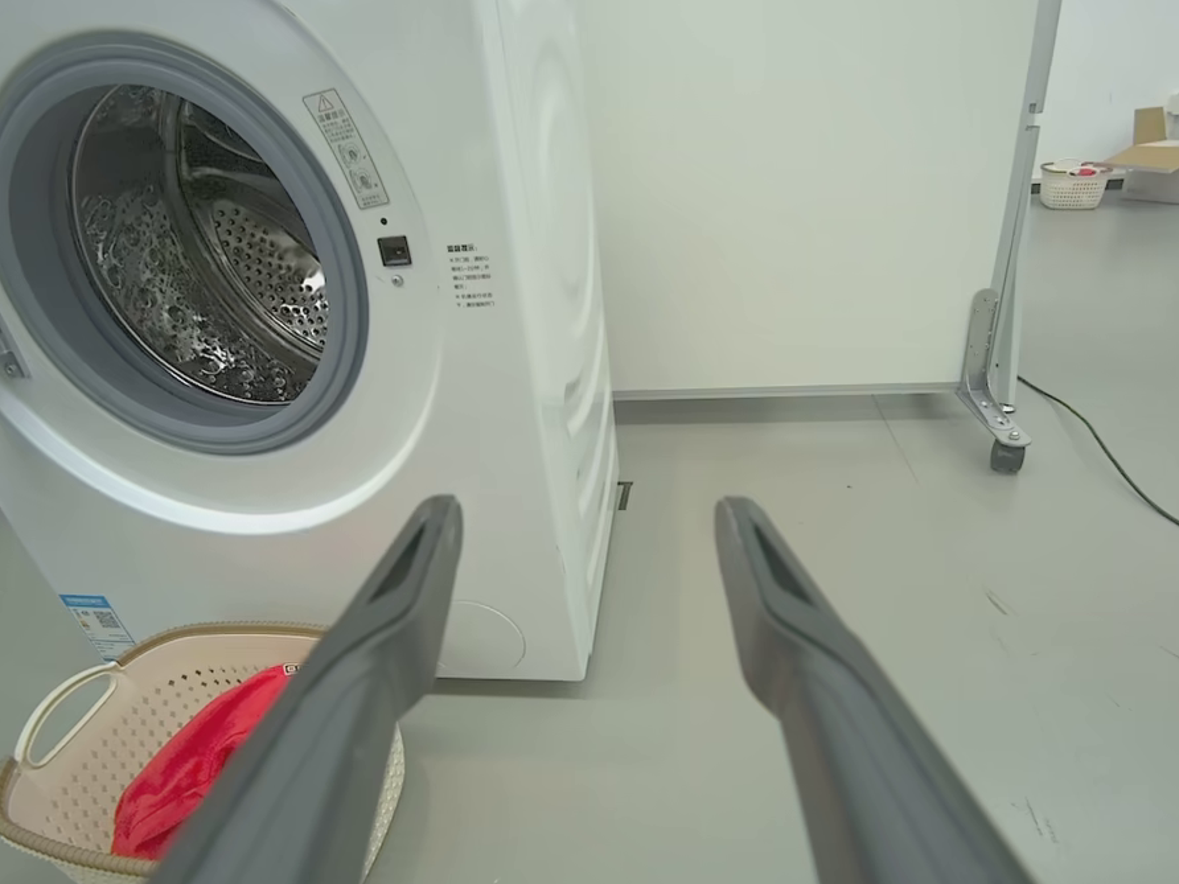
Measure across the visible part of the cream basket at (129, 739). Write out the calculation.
Physical size ≈ 21.9 cm
Endpoints: (44, 859), (212, 624)
Apparent size = √((212 − 44)² + (859 − 624)²) = 289 px
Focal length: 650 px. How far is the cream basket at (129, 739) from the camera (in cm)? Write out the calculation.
Depth = focal length × physical size / apparent size = 650 × 21.9 / 289 = 49.3 cm
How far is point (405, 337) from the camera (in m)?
0.49
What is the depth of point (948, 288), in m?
0.94
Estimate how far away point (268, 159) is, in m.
0.43
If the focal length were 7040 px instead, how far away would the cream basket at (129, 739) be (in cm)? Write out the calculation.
Depth = focal length × physical size / apparent size = 7040 × 21.9 / 289 = 533.5 cm
